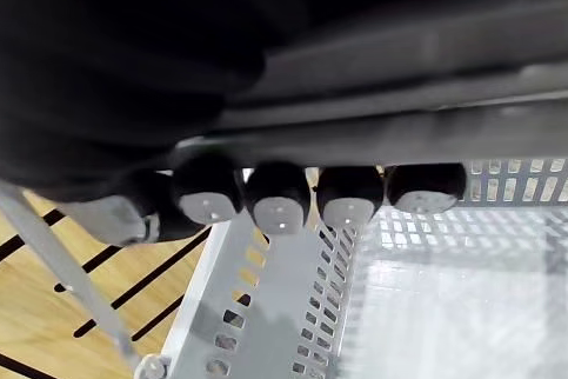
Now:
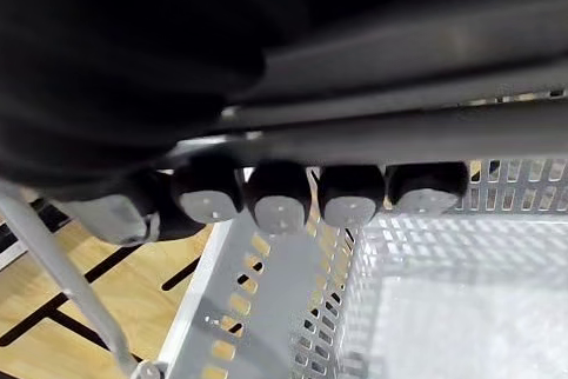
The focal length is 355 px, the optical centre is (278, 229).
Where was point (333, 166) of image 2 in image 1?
on the gripper
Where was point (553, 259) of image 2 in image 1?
[436, 240]
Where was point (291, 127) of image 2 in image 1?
on the gripper
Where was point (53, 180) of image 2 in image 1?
on the gripper
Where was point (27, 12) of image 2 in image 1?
on the gripper
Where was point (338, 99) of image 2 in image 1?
on the gripper
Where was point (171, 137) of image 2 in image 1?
on the gripper
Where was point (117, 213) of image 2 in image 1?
on the gripper
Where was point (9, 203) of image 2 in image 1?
on the gripper
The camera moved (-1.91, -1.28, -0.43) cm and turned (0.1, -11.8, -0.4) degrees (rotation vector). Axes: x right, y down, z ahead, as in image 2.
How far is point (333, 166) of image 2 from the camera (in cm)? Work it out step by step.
Match in image 1: it moves with the camera, so can't triangulate
Depth by eye ~ 7.7 cm
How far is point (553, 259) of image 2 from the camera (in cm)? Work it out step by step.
Match in image 1: (436, 240)
Lens distortion: small
Without the rotation = (436, 240) rotated by (-0.1, 11.8, 0.4) degrees = (534, 244)
Parallax in x = 534 - 553 = -19 px
Pixels from centre = 534 - 278 = 256 px
Depth = (focal length * move right - pixels from centre * move ahead) / parallax = (355 * (-1.91) - 256 * (-0.43)) / (-19) = (-678.05 - (-110.08)) / (-19) = -567.97 / (-19) = 29.9 cm
